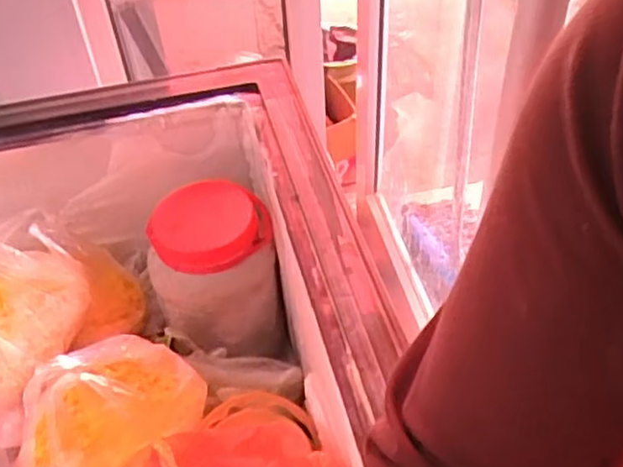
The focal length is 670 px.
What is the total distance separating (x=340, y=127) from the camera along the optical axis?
194.7cm

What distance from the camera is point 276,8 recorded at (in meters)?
1.968

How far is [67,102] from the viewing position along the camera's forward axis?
917 millimetres

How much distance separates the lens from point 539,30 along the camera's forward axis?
496 mm

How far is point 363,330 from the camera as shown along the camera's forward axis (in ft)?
2.035

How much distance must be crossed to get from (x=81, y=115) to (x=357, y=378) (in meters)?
0.558

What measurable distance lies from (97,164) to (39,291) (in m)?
0.208

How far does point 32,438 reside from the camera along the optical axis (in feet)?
2.587

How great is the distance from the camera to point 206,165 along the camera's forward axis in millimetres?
1003

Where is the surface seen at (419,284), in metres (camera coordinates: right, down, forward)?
(0.220, 0.103, 1.357)

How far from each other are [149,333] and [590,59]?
90.3 cm

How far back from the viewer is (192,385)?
2.944ft

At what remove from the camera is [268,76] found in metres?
0.957

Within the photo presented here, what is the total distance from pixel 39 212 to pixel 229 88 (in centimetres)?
32.6

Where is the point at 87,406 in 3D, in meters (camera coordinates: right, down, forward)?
(-0.278, 0.216, 0.830)

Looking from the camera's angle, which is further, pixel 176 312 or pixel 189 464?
pixel 176 312

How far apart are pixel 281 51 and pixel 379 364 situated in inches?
64.07

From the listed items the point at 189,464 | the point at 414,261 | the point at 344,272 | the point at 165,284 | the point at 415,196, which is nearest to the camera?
the point at 344,272

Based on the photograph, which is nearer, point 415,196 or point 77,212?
point 77,212

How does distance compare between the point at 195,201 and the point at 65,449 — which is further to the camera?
the point at 195,201

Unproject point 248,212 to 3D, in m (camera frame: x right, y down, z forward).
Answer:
(-0.086, -0.028, 0.915)

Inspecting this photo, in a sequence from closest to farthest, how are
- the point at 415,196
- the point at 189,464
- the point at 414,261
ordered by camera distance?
the point at 189,464
the point at 414,261
the point at 415,196

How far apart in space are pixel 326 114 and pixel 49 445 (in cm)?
153.7
